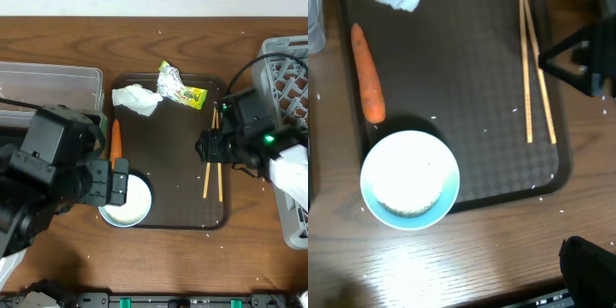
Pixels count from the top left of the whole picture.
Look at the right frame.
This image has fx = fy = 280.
**Right or left: which way to slide the gripper toward the white bowl at (411, 180)?**
Left

**Should the hand be moved left or right to match up with the orange carrot at (368, 86)?**
Left

**Measured only along the gripper's pointing direction, how far away from the fingertips is the orange carrot at (368, 86), in cm? Roughly is fine.**
About 29 cm

**By how much should the gripper move forward to bring its tips level with the white bowl at (411, 180), in cm? Roughly is fine.**
About 25 cm

